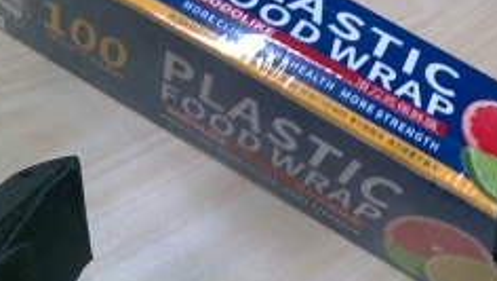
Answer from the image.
Q: I want to know how far the box at (306,104) is from the camera. No need to be exact. Don't use digits.
A: Thirteen centimetres
Q: What's the 3D distance point (163,172) to the box at (306,104)? No need to be exact. Don't use digits.
A: Six centimetres
Q: Point (237,4) and point (460,1): how much farther off is the second one? No need to be exact. Don't use digits.
A: Twelve centimetres
Q: How far back from the lens is point (317,240)? No need to be exact. Don't use digits.
A: Sixteen centimetres
Q: what depth is point (3,149) at
No need to be exact. Don't use digits.
A: Fifteen centimetres
Q: Let me know whether point (163,172) is farther from the camera than 10 centimetres. Write 1 for yes and 0 for no.
A: 1
Q: How far off is point (405,220) from whoever took this picture? No need to be exact. Don't use digits.
A: Fourteen centimetres
Q: Depth estimate for point (401,235), please. No need to be exact. Don't use digits.
A: Fifteen centimetres
